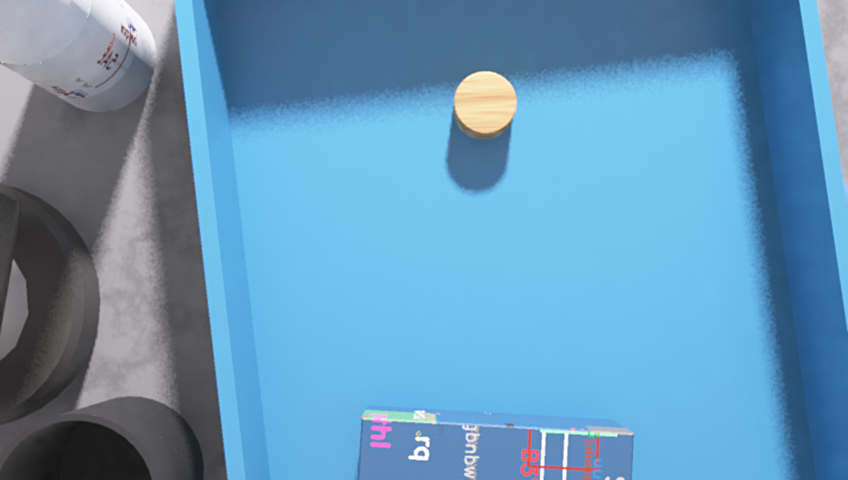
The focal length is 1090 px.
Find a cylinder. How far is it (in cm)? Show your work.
Pixel: (484, 105)
Opposite edges: (469, 135), (499, 75)
Span in the image = √((499 - 469)² + (135 - 75)²) = 67 px
True span ≈ 3.5 cm
Depth = focal length · true span / span in the image = 1090 · 3.5 / 67 = 56.9 cm
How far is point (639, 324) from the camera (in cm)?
57.6
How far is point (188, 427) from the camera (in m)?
0.571
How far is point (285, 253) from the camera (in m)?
0.578
